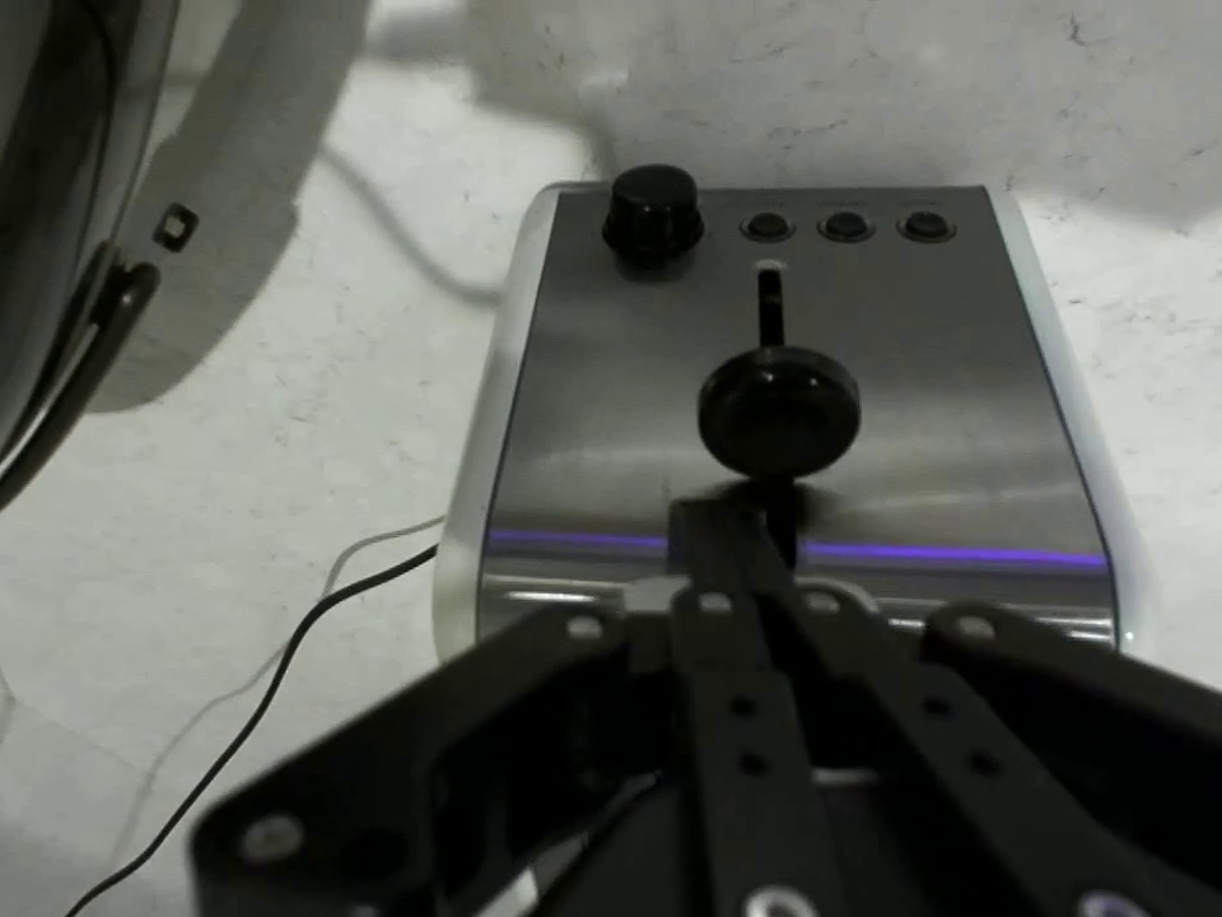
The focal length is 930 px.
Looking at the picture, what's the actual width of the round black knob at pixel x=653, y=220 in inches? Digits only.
1.0
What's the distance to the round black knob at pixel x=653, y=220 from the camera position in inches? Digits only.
10.3
